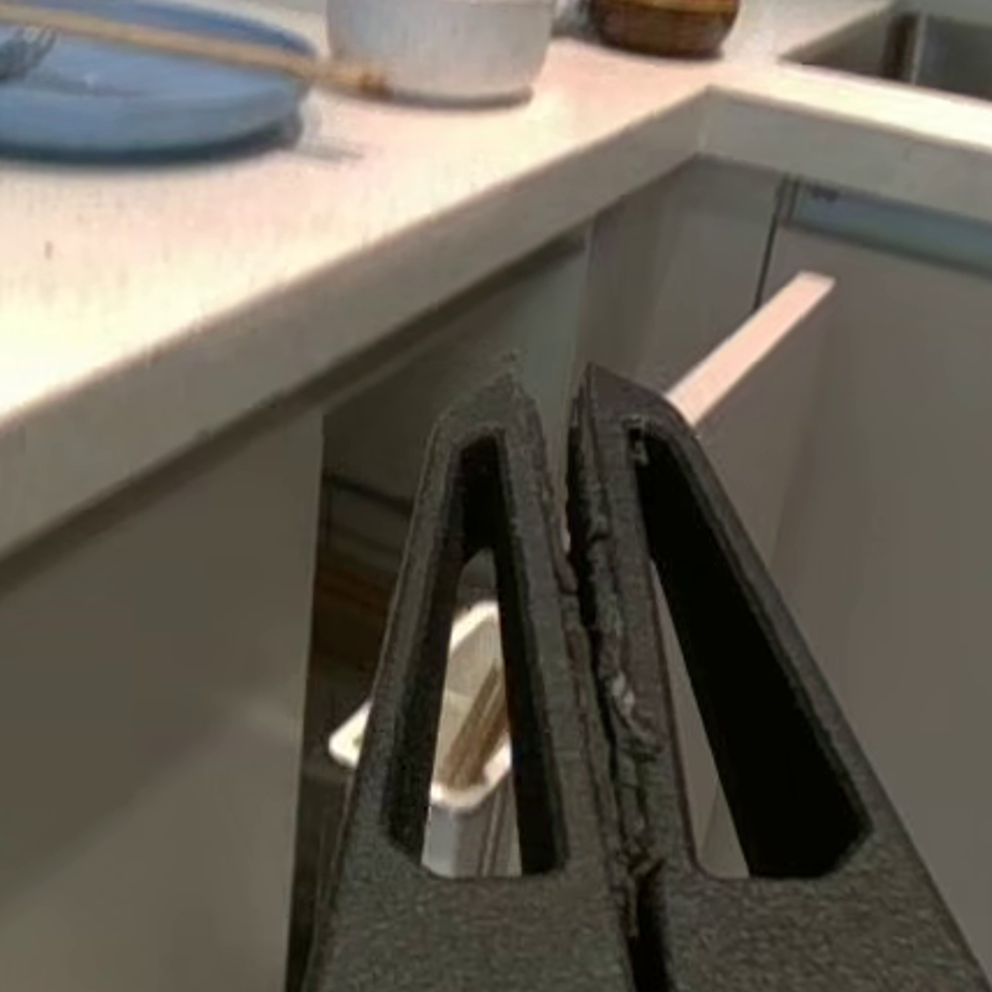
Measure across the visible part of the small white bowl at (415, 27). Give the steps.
Actual size ≈ 10.4 cm
Edge pixels: (330, 27), (550, 27)
Apparent size = 550 − 330 = 220 px
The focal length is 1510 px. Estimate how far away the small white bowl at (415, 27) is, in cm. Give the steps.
Depth = focal length × actual size / apparent size = 1510 × 10.4 / 220 = 71.4 cm
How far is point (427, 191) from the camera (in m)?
0.59
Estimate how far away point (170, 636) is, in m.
0.54
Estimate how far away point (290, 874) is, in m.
0.70
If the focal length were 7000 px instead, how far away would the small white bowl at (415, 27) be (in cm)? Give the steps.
Depth = focal length × actual size / apparent size = 7000 × 10.4 / 220 = 330.9 cm
